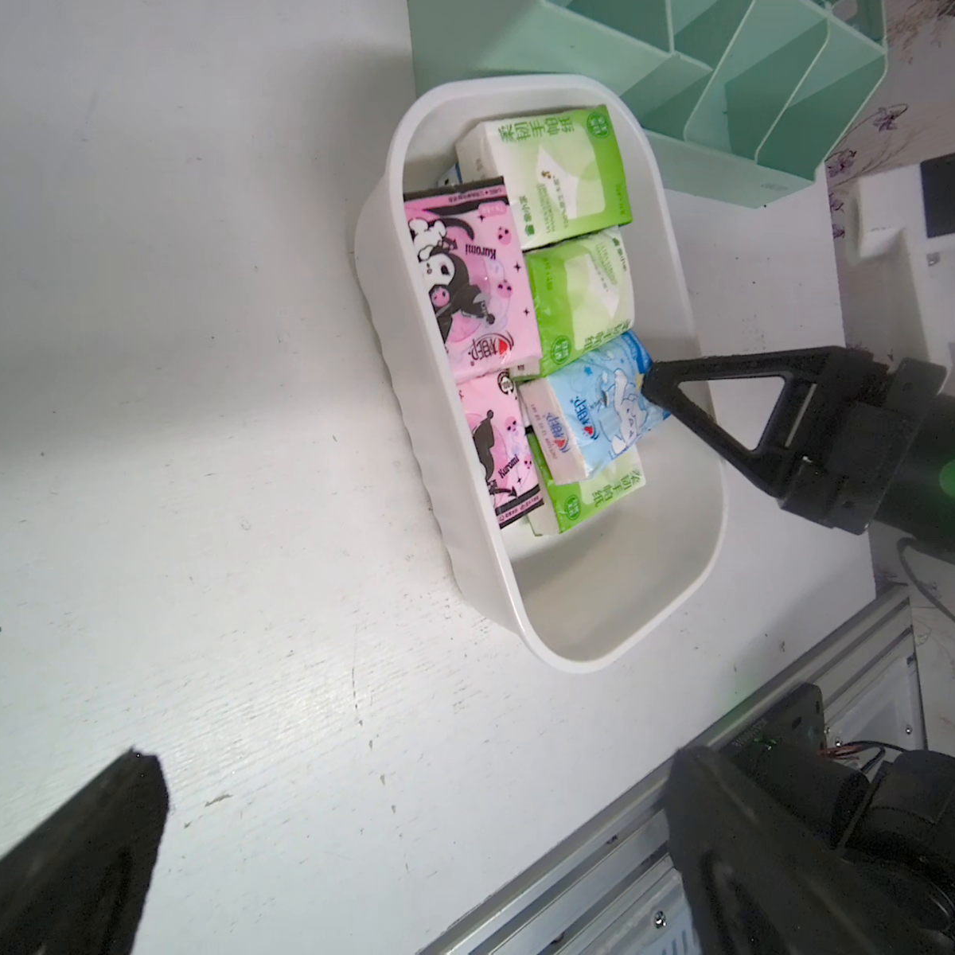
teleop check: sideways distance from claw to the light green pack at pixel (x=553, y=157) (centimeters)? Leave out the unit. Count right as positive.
+6.1

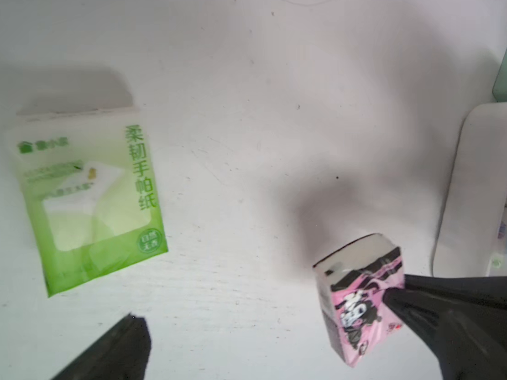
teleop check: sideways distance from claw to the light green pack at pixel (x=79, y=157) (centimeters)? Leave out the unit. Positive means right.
-9.5

